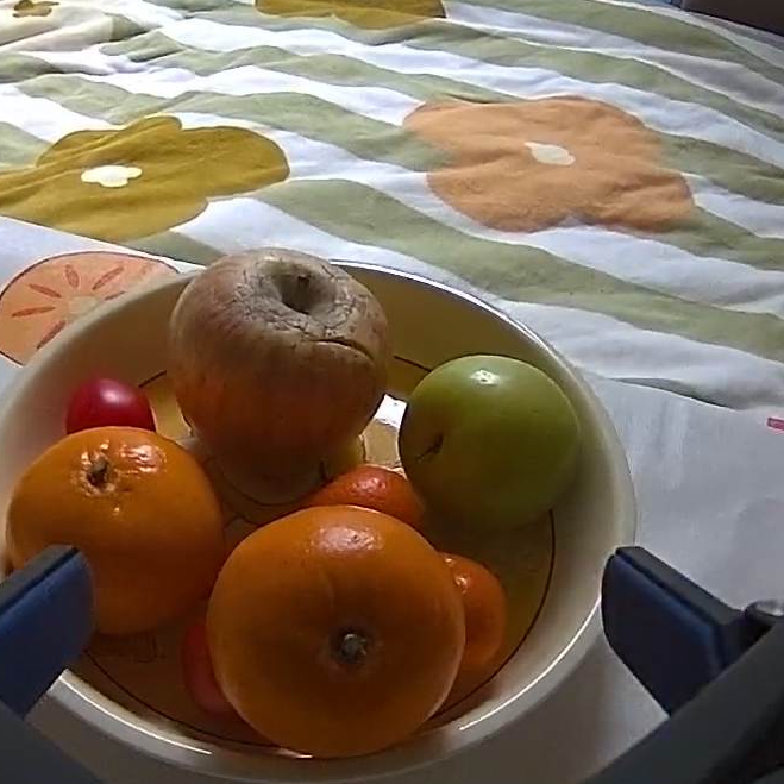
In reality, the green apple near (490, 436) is 0.054 m wide.
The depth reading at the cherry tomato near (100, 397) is 0.287 m.
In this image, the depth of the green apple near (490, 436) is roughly 0.254 m.
